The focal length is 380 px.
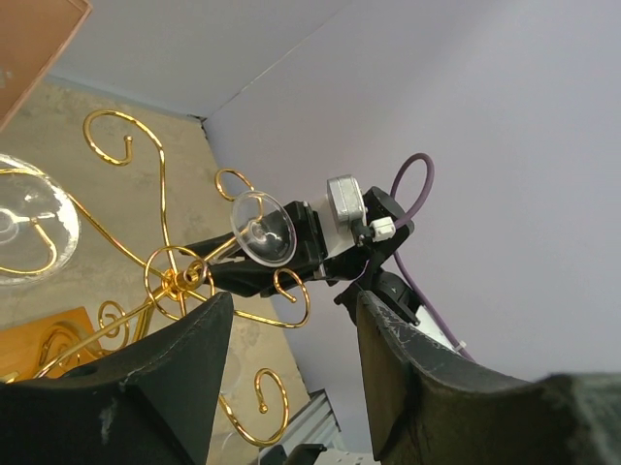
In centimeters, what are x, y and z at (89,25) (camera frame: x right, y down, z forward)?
(-36.2, -33.8, 59.8)

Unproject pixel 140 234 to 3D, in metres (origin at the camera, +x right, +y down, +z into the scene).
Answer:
(-0.301, -0.002, 0.644)

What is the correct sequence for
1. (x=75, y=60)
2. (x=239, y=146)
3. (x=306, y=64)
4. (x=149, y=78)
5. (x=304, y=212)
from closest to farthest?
1. (x=304, y=212)
2. (x=75, y=60)
3. (x=149, y=78)
4. (x=306, y=64)
5. (x=239, y=146)

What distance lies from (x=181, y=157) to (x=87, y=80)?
21.8cm

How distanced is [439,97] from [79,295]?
69.9 cm

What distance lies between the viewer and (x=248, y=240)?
0.317 m

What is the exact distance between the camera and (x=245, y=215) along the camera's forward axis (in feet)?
1.054

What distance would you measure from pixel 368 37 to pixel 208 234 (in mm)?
530

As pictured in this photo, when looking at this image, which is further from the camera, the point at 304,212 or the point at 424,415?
the point at 304,212

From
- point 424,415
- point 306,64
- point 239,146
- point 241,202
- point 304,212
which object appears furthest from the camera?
point 239,146

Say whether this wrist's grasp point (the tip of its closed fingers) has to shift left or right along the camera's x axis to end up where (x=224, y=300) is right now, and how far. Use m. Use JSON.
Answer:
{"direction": "left", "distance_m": 0.024}

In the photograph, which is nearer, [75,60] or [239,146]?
[75,60]

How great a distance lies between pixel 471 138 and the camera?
70.6cm

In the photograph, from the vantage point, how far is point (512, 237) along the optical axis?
2.253 ft

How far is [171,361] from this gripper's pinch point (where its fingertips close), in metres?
0.071

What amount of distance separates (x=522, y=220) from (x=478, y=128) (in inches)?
7.38

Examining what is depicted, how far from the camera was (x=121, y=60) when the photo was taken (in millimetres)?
689

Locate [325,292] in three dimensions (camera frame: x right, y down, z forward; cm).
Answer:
(2.2, 12.5, 84.0)

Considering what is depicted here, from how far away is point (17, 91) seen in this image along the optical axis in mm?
431

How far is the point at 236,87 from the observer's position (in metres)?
0.913

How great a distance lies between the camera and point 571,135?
636 mm

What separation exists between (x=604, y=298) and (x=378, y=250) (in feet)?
1.586

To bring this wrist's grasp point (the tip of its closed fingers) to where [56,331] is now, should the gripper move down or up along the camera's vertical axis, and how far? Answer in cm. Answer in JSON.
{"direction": "down", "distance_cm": 9.4}

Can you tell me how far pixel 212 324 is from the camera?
11.2 centimetres

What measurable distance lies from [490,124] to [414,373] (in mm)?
727

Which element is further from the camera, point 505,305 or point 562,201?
point 505,305

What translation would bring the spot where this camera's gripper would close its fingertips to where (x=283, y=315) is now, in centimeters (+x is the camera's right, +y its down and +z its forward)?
(-6.6, 16.1, 73.5)
